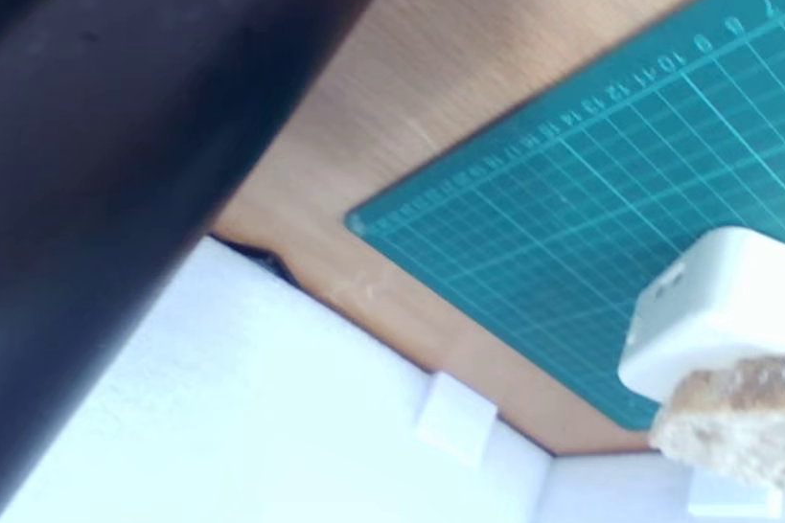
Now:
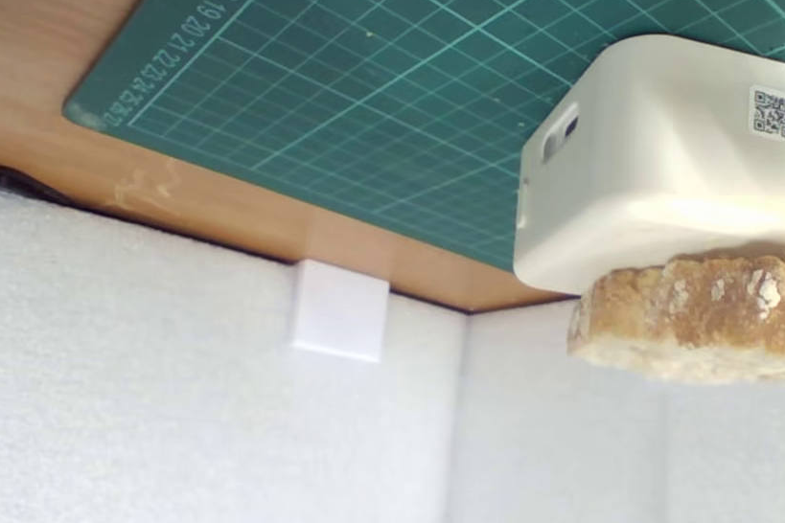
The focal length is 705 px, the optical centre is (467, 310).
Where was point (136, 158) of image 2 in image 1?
[367, 261]
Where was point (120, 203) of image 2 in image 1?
[332, 295]
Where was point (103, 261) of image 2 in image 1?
[308, 332]
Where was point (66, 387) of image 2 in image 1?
[258, 414]
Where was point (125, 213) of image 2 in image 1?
[331, 303]
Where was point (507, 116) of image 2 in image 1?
[634, 269]
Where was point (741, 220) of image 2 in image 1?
[782, 344]
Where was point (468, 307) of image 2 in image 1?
[554, 450]
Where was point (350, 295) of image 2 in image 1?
[467, 408]
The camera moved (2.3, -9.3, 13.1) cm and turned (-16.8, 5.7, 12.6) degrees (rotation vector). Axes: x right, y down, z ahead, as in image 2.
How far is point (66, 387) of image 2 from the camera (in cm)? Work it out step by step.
Match in image 1: (258, 414)
Lens distortion: small
Corrected for the turn = (258, 414) rotated by (16.8, -5.7, -12.6) degrees = (188, 260)
Parallax in y = 260 − 387 = -127 px
Pixels from centre = 260 − 310 = -50 px
Depth = (focal length × move down − pixels from centre × move ahead) ÷ parallax = (705 × (-9.3) − (-50) × 13.1) ÷ (-127) = (-6556.5 − (-655)) ÷ (-127) = -5901.5 ÷ (-127) = 46.5 cm
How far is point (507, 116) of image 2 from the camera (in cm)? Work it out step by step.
Match in image 1: (634, 269)
Lens distortion: small
Corrected for the turn = (634, 269) rotated by (16.8, -5.7, -12.6) degrees = (533, 25)
Parallax in y = 25 − 116 = -91 px
Pixels from centre = 25 − 310 = -285 px
Depth = (focal length × move down − pixels from centre × move ahead) ÷ parallax = (705 × (-9.3) − (-285) × 13.1) ÷ (-91) = (-6556.5 − (-3733.5)) ÷ (-91) = -2823 ÷ (-91) = 31.0 cm
